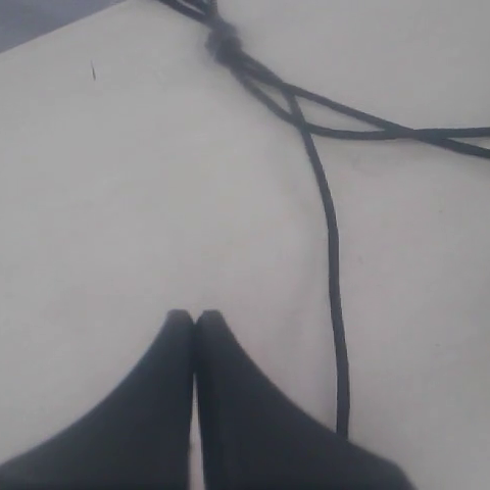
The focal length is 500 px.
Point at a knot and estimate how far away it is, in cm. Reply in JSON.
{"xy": [223, 43], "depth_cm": 43.3}
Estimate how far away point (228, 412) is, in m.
0.073
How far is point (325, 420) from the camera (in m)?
0.291
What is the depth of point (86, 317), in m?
0.347
